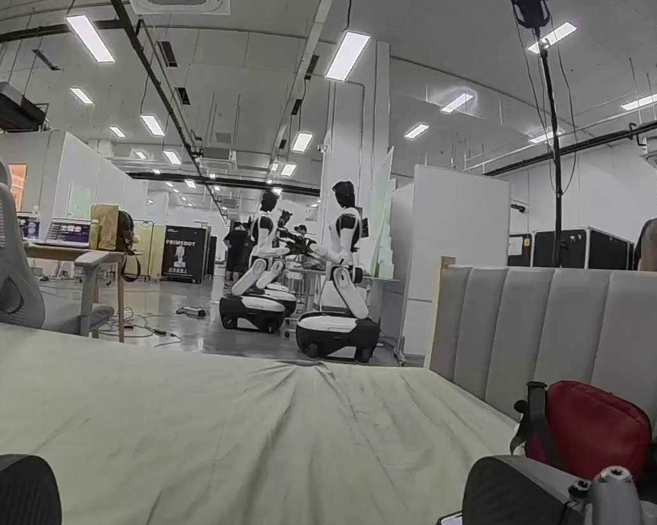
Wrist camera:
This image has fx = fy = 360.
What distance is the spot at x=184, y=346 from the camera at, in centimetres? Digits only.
272

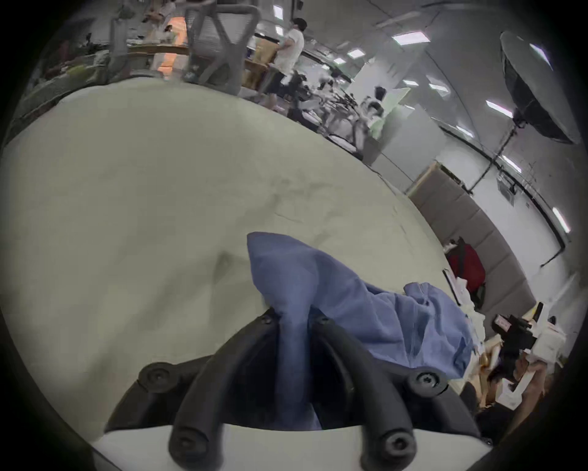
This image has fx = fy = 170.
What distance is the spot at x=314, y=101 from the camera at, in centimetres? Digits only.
277

